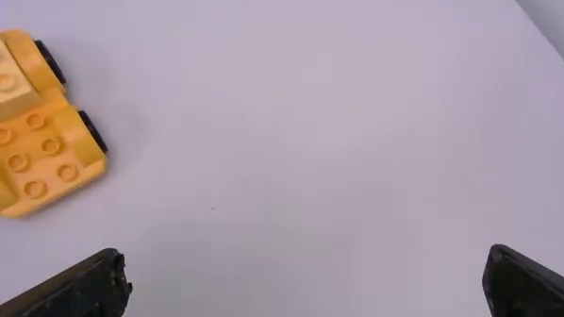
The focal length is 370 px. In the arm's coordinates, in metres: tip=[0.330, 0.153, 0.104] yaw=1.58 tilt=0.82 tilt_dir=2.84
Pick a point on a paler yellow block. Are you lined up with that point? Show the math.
Paler yellow block: at (13, 89)
Spot straight below the gripper: (232, 260)
Offset right in the picture ≈ -0.116 m
Offset up in the picture ≈ 0.080 m
Picture right, in the arm's axes = (cos(yaw), sin(yaw)) = (cos(1.58), sin(1.58)) = (-0.009, 1.000)
Picture up, in the arm's axes = (-sin(yaw), cos(yaw)) = (-1.000, -0.009)
Move = offset right × picture right + offset up × picture up = -0.116 × (-0.009, 1.000) + 0.080 × (-1.000, -0.009) = (-0.079, -0.117) m
Goal = tip + move = (0.330, 0.153) + (-0.079, -0.117) = (0.251, 0.036) m
Length of the move = √((-0.079)² + (-0.117)²) = 0.141 m
Lined up (within 0.02 m)? 0.141 ≥ 0.02, so no
